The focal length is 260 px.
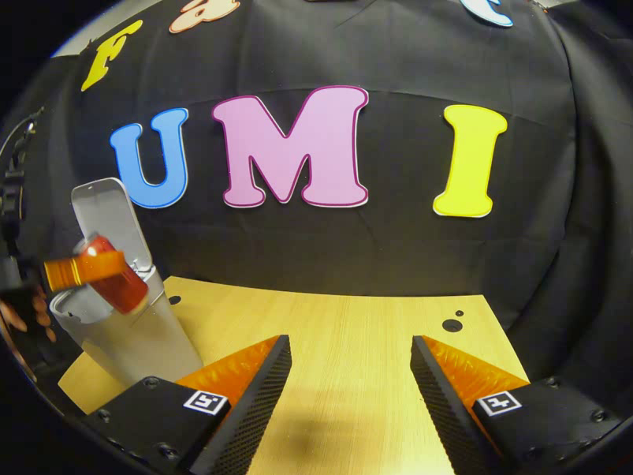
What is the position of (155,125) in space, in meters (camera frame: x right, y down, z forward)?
(-0.464, -0.352, 0.534)

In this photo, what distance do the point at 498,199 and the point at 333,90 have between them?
0.492 meters

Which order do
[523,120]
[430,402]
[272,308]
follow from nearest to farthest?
[430,402], [523,120], [272,308]

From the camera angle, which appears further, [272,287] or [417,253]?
[272,287]

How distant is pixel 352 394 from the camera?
0.406 meters

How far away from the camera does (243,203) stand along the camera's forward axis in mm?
627

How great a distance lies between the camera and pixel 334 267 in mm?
695

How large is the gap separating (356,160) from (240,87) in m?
0.353

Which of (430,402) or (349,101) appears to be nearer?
(430,402)

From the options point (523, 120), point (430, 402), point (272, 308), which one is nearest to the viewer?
point (430, 402)

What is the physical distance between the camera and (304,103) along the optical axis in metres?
0.485

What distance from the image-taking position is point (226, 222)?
0.667 meters

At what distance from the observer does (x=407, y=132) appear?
48.0 cm

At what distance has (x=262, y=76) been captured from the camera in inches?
18.33

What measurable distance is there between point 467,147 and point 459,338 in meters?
0.532

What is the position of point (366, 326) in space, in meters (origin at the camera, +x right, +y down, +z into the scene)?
(0.127, 0.262, 0.609)

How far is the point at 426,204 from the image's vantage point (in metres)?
0.551

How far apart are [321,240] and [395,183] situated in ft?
0.817

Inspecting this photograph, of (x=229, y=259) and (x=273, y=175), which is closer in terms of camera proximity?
(x=273, y=175)

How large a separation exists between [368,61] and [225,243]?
0.654 meters

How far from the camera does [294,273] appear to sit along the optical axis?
0.728 m

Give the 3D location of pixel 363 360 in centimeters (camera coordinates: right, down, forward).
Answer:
(9.7, 31.3, 49.5)

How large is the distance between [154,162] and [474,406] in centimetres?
81.6
